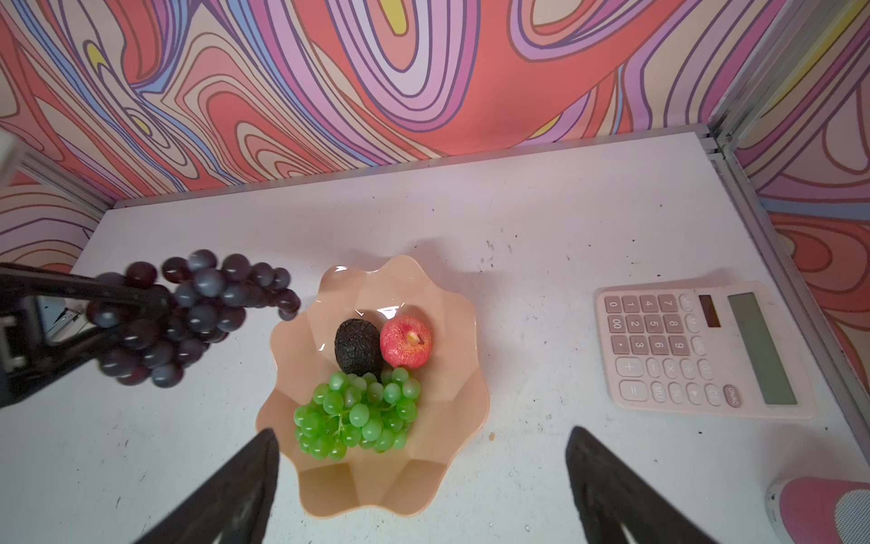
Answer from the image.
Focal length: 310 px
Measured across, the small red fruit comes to 2.3 inches.
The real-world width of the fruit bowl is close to 9.6 inches.
